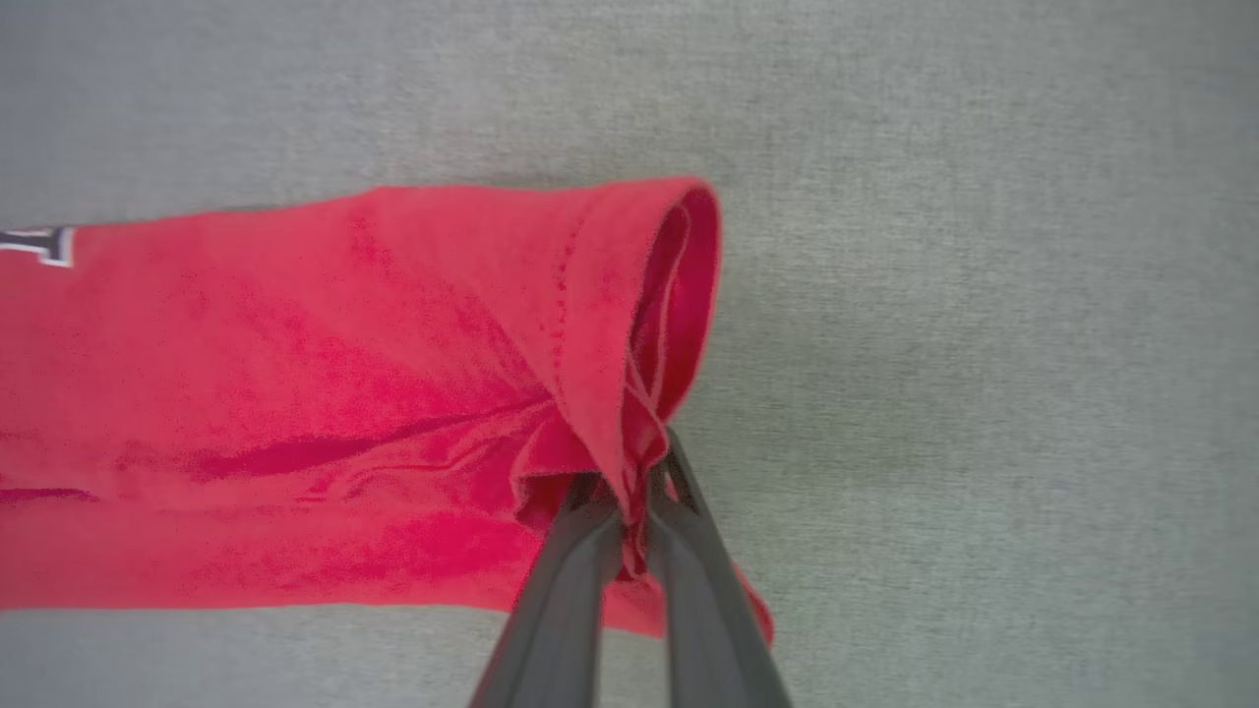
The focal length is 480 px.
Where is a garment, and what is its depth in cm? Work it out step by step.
Pixel: (321, 384)
Edges: (359, 195), (359, 602)
Size in pixels = 602 - 195 = 407 px
Actual size: about 13.9 cm
Distance from the camera = focal length * actual size / size in pixels = 480 * 13.9 / 407 = 16.4 cm
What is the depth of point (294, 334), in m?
0.158
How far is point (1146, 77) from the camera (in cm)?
14.6
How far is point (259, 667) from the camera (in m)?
0.182
